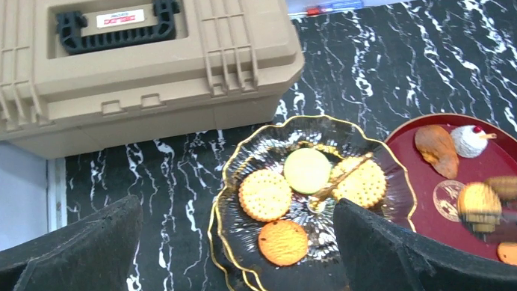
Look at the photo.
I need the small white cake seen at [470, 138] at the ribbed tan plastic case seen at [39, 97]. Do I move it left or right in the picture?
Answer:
left
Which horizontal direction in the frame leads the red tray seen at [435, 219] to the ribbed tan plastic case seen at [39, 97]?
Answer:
left
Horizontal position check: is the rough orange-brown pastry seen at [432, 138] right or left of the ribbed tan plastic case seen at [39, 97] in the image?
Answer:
right
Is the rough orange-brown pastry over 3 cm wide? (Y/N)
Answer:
Y.
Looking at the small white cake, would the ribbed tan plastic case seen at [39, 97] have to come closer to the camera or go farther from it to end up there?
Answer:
farther
